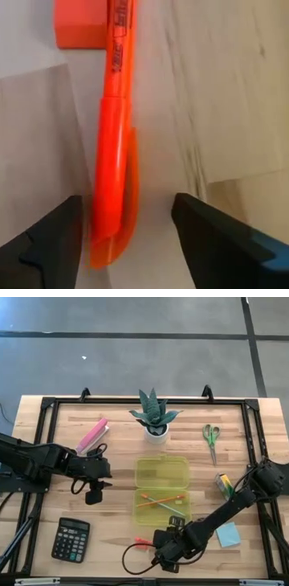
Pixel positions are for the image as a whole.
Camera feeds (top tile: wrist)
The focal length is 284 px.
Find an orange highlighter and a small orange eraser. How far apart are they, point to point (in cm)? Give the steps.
Orange highlighter: pixel (115, 131), depth ≈ 8.7 cm
Small orange eraser: pixel (81, 24), depth ≈ 8.9 cm
Difference in the image plane ≈ 3.6 cm
Depth difference = 8.9 - 8.7 = 0.2 cm
Total distance = sqrt(difference in the image plane^2 + depth difference^2) = sqrt(3.6^2 + 0.2^2) = 3.6 cm
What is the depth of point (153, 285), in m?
0.102
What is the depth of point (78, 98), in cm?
9.7
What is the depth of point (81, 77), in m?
0.096
